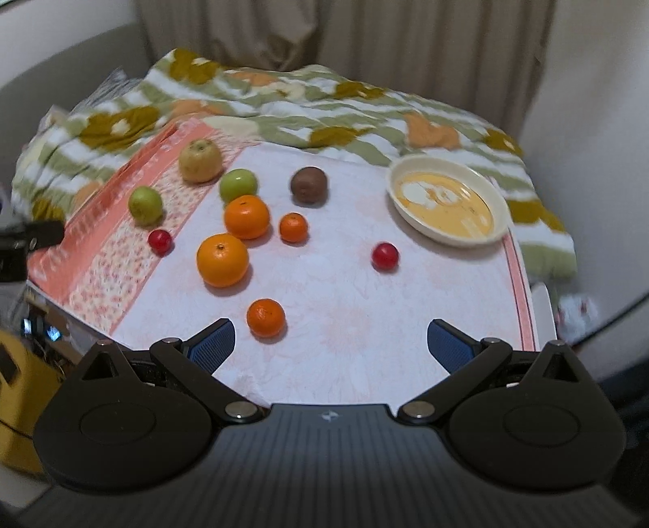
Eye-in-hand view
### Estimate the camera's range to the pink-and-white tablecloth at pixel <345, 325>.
From where the picture was taken, the pink-and-white tablecloth at pixel <345, 325> is about 304 mm away.

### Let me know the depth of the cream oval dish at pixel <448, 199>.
The range from the camera to the cream oval dish at pixel <448, 199> is 449 mm.

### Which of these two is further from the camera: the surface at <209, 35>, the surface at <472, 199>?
For the surface at <209, 35> versus the surface at <472, 199>, the deeper object is the surface at <209, 35>.

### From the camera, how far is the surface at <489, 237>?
The image puts the surface at <489, 237> at a depth of 362 mm.

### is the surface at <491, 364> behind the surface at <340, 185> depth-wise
nope

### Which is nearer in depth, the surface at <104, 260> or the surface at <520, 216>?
Between the surface at <104, 260> and the surface at <520, 216>, the one that comes first in depth is the surface at <104, 260>.

